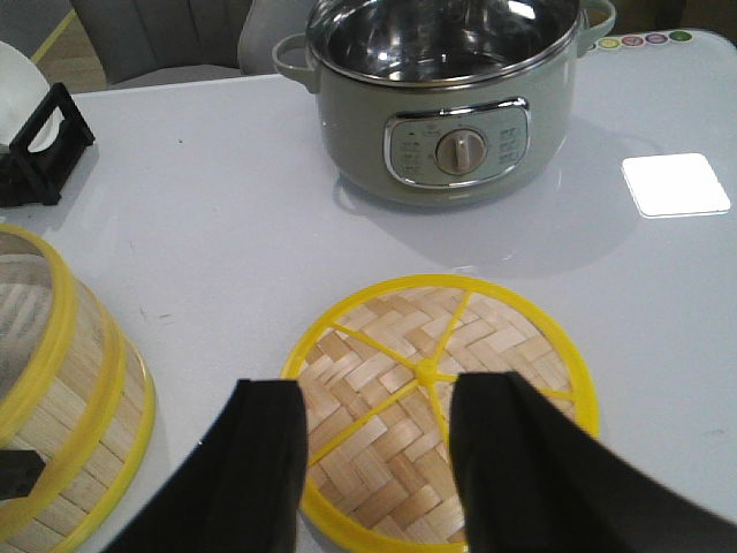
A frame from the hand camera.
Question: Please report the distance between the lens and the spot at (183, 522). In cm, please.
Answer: Close to 7.0 cm.

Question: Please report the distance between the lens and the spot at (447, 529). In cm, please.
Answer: Close to 33.4 cm.

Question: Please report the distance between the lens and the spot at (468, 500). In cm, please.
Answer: Close to 9.4 cm.

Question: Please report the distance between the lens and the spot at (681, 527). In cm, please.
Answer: Close to 6.2 cm.

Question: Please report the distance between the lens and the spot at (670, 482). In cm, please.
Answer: Close to 35.9 cm.

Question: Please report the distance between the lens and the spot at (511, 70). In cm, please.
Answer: Close to 43.6 cm.

